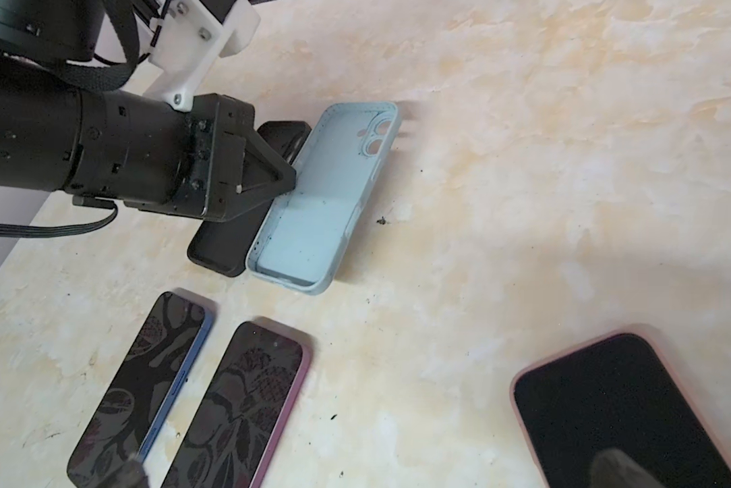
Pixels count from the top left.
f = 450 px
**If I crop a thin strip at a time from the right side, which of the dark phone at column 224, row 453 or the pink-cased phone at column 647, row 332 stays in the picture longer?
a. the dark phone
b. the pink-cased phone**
a. the dark phone

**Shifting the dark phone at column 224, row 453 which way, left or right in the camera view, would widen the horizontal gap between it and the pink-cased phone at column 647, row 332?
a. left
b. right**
a. left

